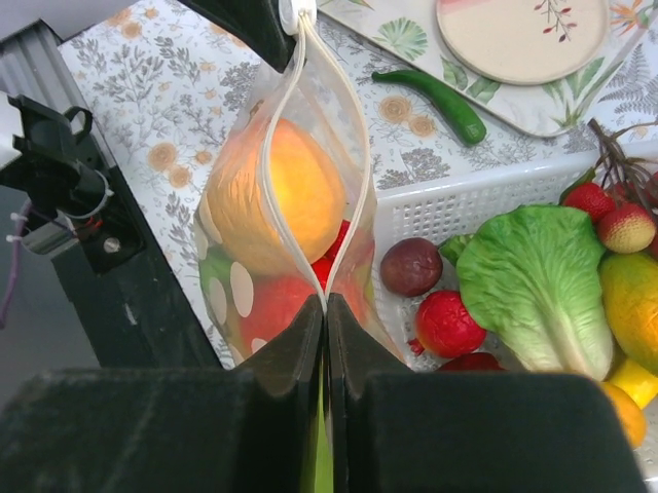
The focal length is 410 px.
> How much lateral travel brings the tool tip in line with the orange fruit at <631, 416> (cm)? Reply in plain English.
The off-center distance of the orange fruit at <631, 416> from the gripper centerline is 22.2 cm to the right.
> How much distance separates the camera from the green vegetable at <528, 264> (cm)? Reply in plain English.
The estimated depth of the green vegetable at <528, 264> from the camera is 34.0 cm.
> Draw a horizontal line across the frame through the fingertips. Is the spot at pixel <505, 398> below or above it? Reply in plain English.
In the frame, the spot at pixel <505, 398> is below the fingertips.
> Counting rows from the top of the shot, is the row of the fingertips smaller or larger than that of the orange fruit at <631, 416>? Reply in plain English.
The row number is smaller for the fingertips.
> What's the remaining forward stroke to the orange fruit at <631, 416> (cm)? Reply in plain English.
The gripper's remaining advance to be level with the orange fruit at <631, 416> is 1.5 cm.
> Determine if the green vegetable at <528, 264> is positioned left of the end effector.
no
